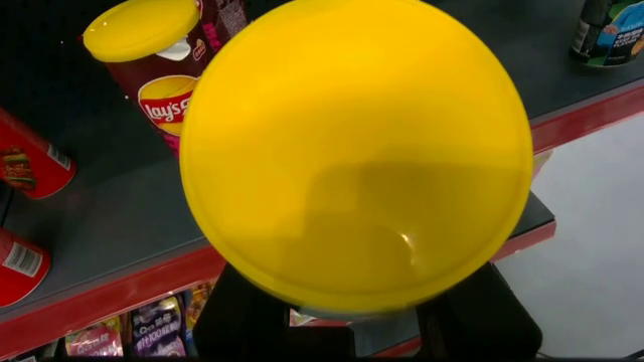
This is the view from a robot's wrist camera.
the point at (193, 78) observed depth ... 8in.
the point at (193, 281) camera depth ... 14in.
the point at (560, 120) distance from viewpoint ... 15in.
